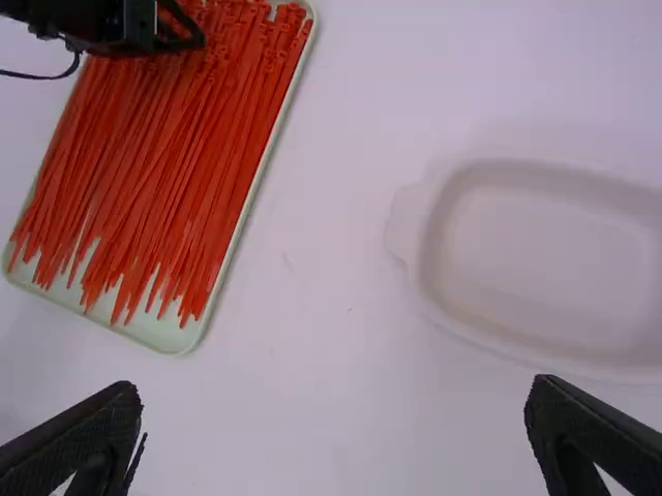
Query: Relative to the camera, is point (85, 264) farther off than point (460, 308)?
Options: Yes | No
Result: Yes
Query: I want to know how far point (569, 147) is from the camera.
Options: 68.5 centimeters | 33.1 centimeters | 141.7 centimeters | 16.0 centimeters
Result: 33.1 centimeters
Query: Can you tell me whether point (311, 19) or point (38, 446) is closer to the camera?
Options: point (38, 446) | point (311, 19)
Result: point (38, 446)
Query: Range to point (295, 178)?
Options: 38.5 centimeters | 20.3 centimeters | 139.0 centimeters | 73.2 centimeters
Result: 38.5 centimeters
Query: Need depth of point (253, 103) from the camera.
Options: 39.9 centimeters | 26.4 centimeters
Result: 39.9 centimeters
